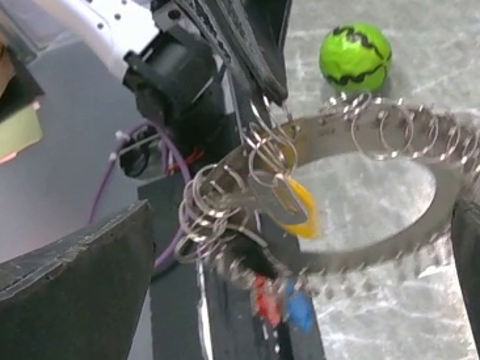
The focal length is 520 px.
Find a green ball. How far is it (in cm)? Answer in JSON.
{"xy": [354, 59], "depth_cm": 55.3}
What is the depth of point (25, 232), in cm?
58.9
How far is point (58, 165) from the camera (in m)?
0.637
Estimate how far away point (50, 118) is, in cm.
69.1
